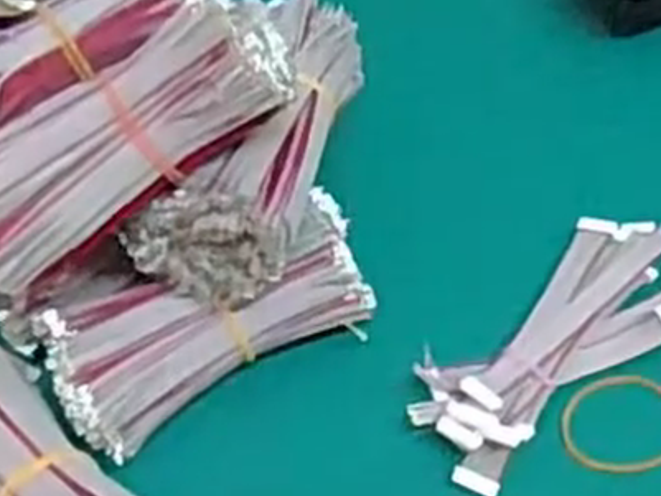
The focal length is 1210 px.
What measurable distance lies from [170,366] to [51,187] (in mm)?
66

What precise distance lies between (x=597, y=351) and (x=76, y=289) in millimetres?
162

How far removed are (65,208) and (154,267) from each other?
1.58 inches

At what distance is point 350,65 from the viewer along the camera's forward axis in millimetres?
401

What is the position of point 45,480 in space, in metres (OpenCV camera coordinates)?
(-0.075, 0.063, 0.343)

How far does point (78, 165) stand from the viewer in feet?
1.105

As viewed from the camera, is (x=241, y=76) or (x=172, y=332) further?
(x=172, y=332)

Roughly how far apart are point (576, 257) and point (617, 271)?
0.60 inches

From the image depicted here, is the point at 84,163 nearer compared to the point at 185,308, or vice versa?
the point at 84,163

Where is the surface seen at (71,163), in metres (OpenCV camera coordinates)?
(-0.068, -0.022, 0.337)

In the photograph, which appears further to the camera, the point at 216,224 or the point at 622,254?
the point at 622,254

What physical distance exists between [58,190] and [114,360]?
0.057m

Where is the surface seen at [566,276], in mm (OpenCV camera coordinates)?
(77, 9, 390)

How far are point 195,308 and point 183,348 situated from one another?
0.040 ft

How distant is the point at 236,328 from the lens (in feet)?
1.229

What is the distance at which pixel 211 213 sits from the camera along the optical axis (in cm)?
35.0

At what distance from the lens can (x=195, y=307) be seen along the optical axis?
1.216 feet

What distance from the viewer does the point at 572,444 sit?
1.175 feet

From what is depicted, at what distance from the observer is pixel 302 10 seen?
400 millimetres

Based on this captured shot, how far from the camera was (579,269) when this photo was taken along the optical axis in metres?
0.390

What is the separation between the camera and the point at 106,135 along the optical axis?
338mm
